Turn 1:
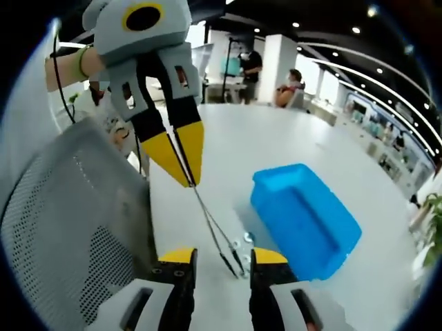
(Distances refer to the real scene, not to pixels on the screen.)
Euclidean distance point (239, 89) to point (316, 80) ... 4.1 m
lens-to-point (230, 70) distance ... 1.6 m
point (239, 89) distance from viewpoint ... 2.0 m
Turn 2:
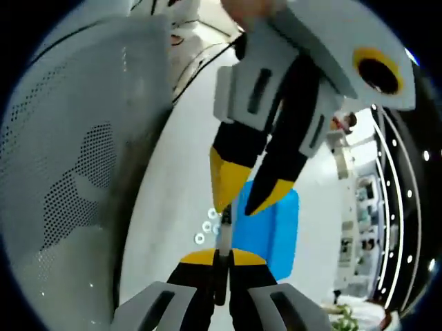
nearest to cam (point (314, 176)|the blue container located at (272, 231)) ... The blue container located at (272, 231)
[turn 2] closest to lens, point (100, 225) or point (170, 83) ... Point (100, 225)
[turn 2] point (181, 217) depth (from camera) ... 0.2 m
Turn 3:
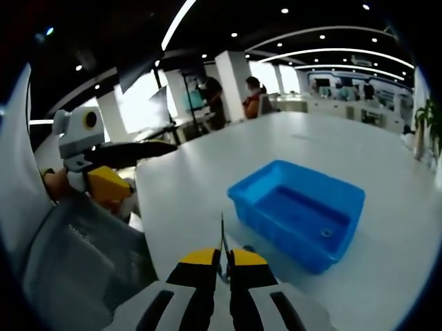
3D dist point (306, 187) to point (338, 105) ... 2.5 m
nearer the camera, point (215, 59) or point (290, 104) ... Point (290, 104)
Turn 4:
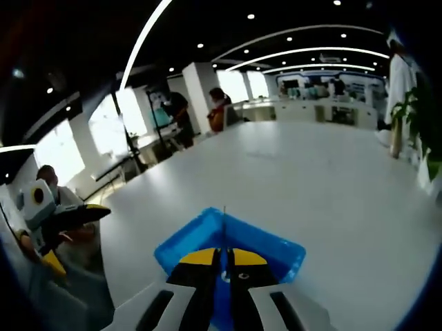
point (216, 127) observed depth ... 1.7 m
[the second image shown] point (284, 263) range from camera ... 0.2 m
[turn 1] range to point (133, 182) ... 0.2 m
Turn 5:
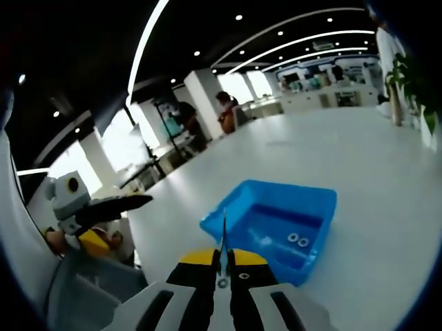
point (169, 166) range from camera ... 2.7 m
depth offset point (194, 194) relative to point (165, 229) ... 0.1 m
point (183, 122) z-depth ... 2.2 m
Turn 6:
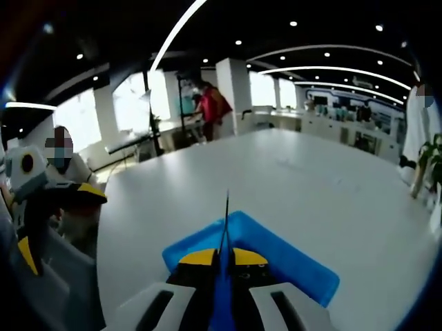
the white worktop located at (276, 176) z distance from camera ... 0.4 m
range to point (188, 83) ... 1.6 m
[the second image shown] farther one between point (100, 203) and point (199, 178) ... Point (199, 178)
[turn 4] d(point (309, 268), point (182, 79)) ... 5.0 m
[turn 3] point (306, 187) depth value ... 0.2 m
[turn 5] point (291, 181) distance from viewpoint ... 0.3 m
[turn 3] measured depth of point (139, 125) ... 3.4 m
